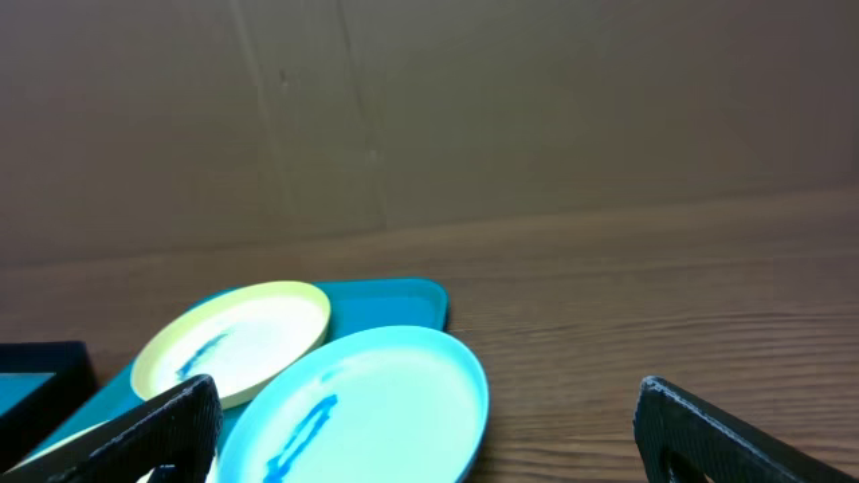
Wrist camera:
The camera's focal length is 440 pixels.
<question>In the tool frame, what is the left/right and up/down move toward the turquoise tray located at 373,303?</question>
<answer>Left 2.3 inches and down 7.2 inches</answer>
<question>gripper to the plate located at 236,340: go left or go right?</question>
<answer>Left</answer>
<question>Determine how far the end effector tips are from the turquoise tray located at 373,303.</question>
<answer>14.6 inches</answer>
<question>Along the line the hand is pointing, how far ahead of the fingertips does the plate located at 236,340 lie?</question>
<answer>11.2 inches</answer>
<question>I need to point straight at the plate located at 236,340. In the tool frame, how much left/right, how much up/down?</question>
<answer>Left 7.6 inches and down 8.0 inches</answer>
